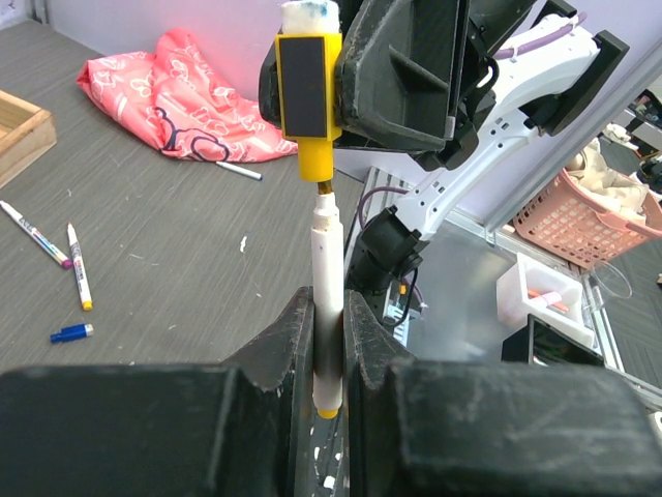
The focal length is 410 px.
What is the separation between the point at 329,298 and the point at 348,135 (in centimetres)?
7.9

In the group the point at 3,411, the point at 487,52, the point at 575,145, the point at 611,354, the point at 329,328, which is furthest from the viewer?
the point at 611,354

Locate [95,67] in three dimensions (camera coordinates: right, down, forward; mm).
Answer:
(-382, -295, 649)

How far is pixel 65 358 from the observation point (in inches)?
16.94

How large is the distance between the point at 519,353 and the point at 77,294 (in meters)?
0.617

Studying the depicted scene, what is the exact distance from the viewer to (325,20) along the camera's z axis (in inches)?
3.49

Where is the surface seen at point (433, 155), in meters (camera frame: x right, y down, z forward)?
(0.075, -0.069, 0.297)

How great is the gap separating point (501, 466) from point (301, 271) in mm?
603

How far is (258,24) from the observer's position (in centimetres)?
73.1

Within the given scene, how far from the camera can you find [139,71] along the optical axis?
709 millimetres

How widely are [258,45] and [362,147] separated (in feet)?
2.270

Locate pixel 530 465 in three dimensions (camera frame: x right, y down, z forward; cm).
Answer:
(1.5, 1.6, 3.0)

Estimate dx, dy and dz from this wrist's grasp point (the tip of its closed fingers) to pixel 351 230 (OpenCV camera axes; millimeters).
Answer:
(38, -52, 585)

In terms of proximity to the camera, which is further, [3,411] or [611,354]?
[611,354]

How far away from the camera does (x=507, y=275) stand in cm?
76.3

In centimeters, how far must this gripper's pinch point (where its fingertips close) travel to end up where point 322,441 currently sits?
39.4

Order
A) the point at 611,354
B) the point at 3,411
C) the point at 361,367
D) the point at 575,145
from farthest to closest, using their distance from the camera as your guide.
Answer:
the point at 611,354, the point at 575,145, the point at 361,367, the point at 3,411

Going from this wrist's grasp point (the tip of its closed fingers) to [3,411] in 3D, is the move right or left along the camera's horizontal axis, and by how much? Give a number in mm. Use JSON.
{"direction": "left", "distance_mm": 24}

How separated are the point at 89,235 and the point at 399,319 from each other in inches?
18.10

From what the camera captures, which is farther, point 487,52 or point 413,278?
point 413,278

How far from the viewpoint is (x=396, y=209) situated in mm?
549

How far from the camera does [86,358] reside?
0.438m

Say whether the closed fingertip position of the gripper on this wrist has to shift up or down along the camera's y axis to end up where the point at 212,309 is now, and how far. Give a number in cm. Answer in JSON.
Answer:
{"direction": "down", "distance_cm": 6.1}

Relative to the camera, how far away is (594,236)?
2.845 feet

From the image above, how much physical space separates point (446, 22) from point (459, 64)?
20mm

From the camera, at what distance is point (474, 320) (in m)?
0.709

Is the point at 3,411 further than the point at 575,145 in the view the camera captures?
No
